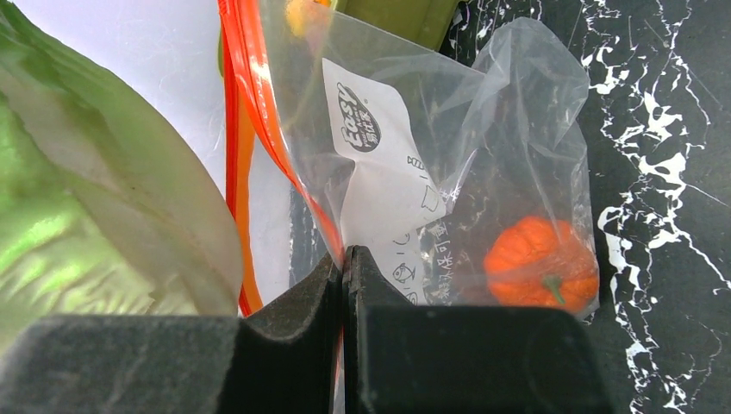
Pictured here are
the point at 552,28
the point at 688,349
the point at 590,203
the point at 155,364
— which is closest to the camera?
the point at 155,364

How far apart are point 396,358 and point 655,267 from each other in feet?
1.03

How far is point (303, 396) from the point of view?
63 millimetres

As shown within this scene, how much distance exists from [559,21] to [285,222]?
0.58 m

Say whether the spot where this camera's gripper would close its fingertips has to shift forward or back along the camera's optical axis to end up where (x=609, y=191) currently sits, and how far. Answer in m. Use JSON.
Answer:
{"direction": "forward", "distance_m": 0.147}

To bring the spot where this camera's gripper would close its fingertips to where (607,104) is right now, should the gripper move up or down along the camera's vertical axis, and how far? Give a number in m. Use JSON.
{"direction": "up", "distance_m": 0.103}

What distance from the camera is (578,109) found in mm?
316

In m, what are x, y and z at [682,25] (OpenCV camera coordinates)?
(0.226, -0.132, 0.264)

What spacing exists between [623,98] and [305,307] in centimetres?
31.8

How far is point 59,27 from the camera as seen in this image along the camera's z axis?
56.6 centimetres

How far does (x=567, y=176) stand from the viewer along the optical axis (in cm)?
31.9

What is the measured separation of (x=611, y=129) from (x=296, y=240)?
21.67 inches

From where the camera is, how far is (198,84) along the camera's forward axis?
0.69 meters

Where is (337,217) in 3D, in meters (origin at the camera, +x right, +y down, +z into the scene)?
(-0.010, 0.002, 0.132)

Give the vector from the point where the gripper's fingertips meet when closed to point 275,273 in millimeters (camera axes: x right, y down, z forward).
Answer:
(-174, 109, 602)

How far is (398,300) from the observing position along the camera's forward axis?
90 millimetres

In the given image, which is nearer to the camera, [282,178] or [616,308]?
[616,308]

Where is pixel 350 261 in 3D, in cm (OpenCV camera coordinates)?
(-0.5, 1.7, 12.5)

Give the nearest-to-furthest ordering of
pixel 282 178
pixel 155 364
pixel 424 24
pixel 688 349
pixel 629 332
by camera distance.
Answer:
pixel 155 364
pixel 688 349
pixel 629 332
pixel 424 24
pixel 282 178

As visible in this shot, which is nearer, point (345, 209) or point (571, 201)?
point (345, 209)

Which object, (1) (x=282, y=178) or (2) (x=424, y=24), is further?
(1) (x=282, y=178)

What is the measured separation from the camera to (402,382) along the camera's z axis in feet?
0.11

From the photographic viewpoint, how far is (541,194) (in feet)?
1.09

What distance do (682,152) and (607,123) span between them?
5.6cm

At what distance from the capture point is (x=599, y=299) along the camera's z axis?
29.7cm

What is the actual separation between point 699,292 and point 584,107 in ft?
0.53

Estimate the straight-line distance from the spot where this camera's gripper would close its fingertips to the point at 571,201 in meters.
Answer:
0.25
